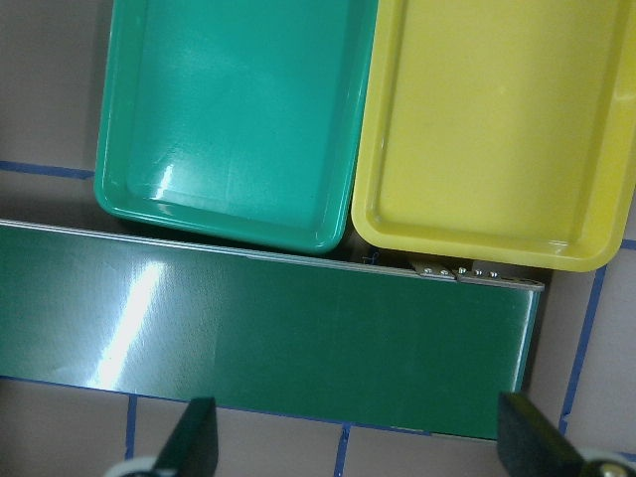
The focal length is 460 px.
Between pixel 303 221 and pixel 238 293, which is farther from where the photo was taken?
pixel 303 221

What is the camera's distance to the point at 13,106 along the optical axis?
47.8cm

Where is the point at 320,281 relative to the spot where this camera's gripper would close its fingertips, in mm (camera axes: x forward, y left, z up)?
(263, 11, 18)

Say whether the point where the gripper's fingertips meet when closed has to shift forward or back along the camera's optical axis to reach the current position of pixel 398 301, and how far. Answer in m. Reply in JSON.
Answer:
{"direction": "forward", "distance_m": 0.263}

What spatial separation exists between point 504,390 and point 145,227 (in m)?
0.395

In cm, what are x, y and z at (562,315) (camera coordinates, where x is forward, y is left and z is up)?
(49.3, -26.0, -8.2)

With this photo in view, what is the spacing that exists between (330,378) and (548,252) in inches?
9.68

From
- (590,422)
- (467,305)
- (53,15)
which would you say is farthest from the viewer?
(590,422)

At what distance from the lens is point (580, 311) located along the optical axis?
0.492 m

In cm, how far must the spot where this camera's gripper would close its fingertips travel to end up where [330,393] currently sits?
29.4

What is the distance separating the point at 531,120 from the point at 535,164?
0.143 feet

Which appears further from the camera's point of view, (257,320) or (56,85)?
(56,85)

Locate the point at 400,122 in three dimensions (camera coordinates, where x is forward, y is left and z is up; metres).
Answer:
(0.464, -0.081, 0.116)

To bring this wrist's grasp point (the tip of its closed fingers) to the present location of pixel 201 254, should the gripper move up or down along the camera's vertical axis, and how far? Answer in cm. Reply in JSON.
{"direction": "up", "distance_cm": 4.3}

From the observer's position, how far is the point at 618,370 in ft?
1.645

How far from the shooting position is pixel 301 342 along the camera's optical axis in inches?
17.07

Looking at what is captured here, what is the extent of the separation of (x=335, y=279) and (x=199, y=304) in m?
0.130

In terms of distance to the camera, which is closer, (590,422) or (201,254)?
(201,254)

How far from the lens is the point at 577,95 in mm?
454

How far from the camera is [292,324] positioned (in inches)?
16.97

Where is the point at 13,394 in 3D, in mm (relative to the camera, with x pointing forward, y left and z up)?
(534, 357, -181)

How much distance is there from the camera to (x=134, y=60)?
1.509ft

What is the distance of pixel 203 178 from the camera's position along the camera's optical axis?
48.2 centimetres

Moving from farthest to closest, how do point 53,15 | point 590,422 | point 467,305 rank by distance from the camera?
point 590,422 → point 53,15 → point 467,305

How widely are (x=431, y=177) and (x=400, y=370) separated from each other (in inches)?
7.63

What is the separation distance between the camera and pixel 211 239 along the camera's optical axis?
0.488m

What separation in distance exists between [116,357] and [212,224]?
157 mm
